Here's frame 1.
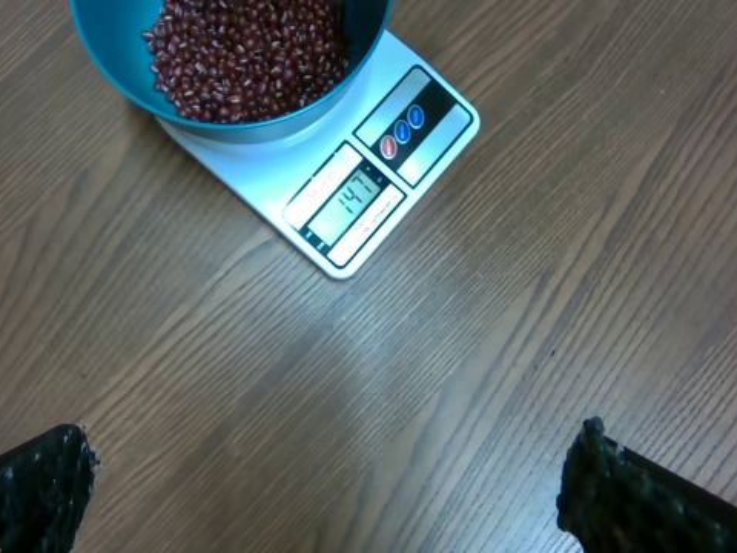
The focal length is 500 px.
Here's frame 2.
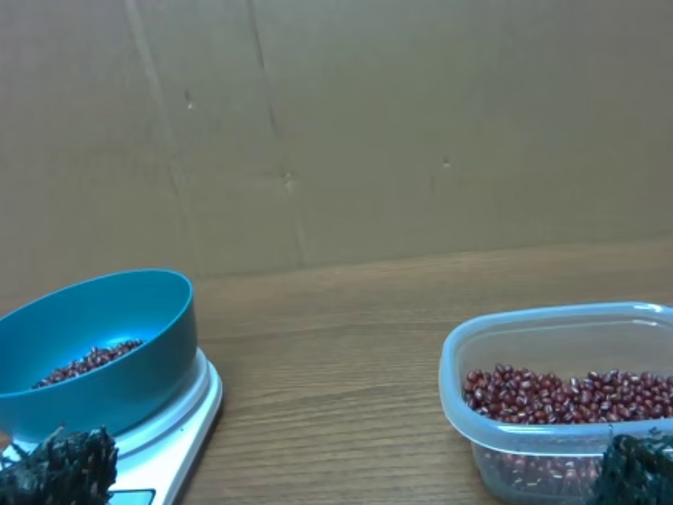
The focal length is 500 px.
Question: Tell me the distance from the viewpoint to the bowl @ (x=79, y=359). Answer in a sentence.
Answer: It's about 43.3 cm away.

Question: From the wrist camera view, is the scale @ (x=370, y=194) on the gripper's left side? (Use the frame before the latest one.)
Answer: Nope.

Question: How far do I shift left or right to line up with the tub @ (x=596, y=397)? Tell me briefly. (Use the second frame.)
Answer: For the tub @ (x=596, y=397): 15.2 cm to the right.

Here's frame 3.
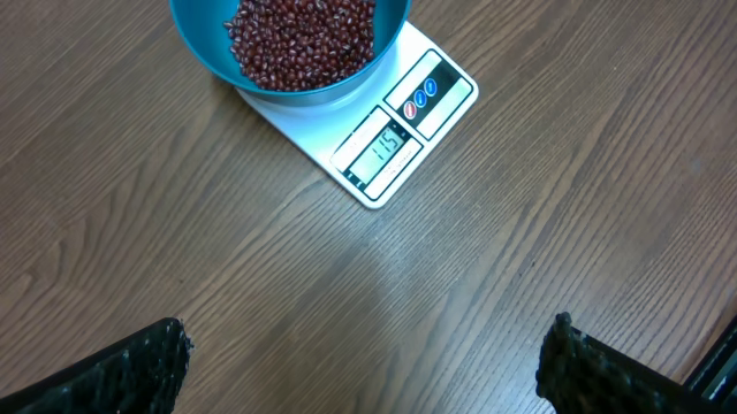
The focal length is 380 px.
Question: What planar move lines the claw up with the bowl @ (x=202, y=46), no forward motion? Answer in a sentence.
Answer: Move 11.9 cm to the left and 5.9 cm up to align with the bowl @ (x=202, y=46).

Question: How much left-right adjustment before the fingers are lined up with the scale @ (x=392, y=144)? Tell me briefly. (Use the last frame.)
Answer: 1.9 cm to the right or so.

